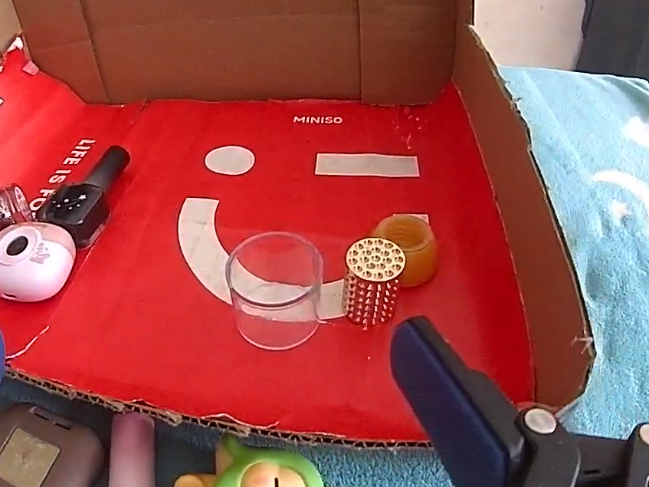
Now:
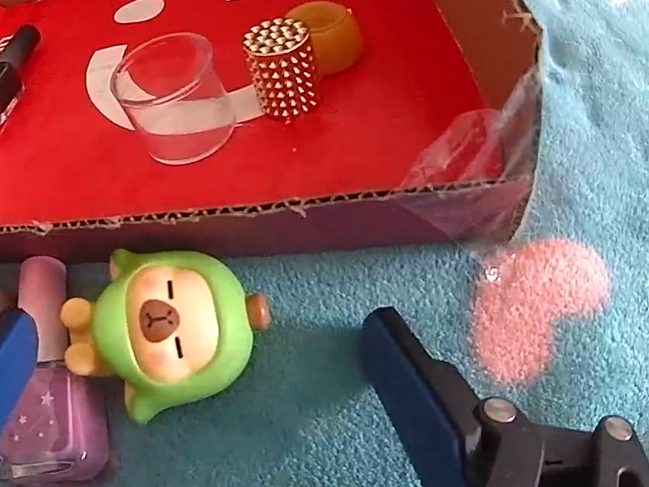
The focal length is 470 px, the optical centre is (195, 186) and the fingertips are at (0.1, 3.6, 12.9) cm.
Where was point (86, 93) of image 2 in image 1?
[178, 247]
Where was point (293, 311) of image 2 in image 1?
out of view
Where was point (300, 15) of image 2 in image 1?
[392, 230]
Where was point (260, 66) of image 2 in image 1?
[358, 284]
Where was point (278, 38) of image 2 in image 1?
[378, 262]
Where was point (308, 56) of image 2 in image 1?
[398, 282]
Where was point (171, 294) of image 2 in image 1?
out of view
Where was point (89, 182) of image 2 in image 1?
[179, 348]
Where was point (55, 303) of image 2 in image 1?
[149, 461]
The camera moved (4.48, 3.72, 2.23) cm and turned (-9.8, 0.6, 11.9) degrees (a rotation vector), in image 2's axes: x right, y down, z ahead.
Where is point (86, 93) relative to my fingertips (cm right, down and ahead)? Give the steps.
Same point in image 1: (178, 247)
Lens distortion: small
Corrected for the turn = (178, 247) rotated by (9.8, -0.6, -11.9) degrees = (178, 170)
Disparity in x = 178 - 86 = 92 px
Pixels from centre = 178 - 195 = -17 px
Depth = (focal length * move right - pixels from centre * move ahead) / disparity = (470 * 4.48 - (-17) * 2.23) / 92 = (2105.6 - (-37.91)) / 92 = 2143.51 / 92 = 23.3 cm
Right of the camera ~ -5.6 cm
Down from the camera ~ -4.8 cm
From the fingertips = (right, down, depth) - fingertips = (-5.6, -4.8, 23.3) - (0.1, 3.6, 12.9) = (-5.7, -8.4, 10.4) cm
Between the fingers? no
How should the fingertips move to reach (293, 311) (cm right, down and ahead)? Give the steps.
Same point in image 1: out of view, so can't triangulate
Depth by eye ~ 12.9 cm
Right of the camera ~ 2.8 cm
Down from the camera ~ 3.6 cm
From the fingertips = (right, down, depth) - fingertips = (2.8, 3.6, 12.9) - (0.1, 3.6, 12.9) = (2.7, 0.0, 0.0) cm
Between the fingers? maybe
